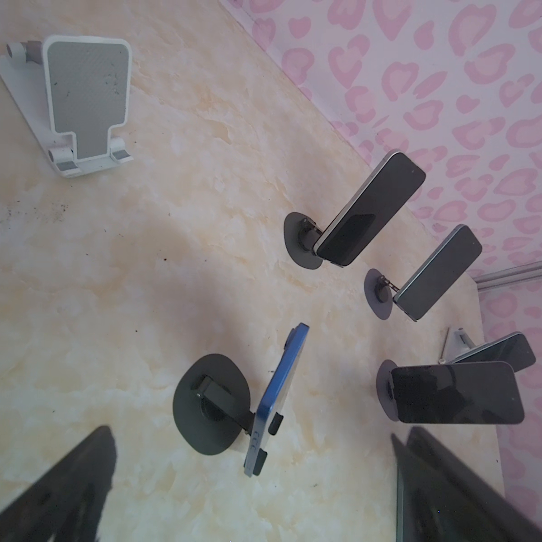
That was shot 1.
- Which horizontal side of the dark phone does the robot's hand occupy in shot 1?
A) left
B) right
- A
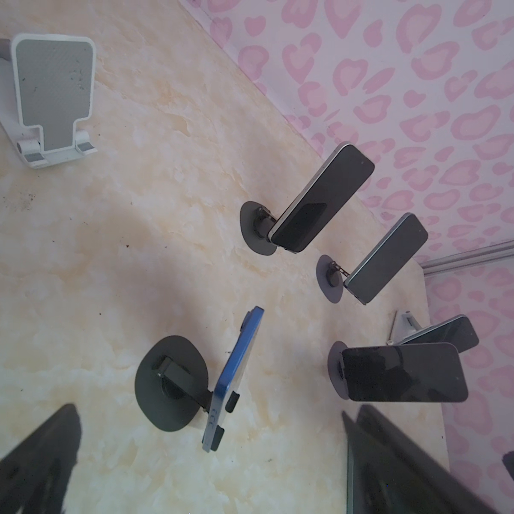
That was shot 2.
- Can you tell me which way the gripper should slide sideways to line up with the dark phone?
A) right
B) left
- A
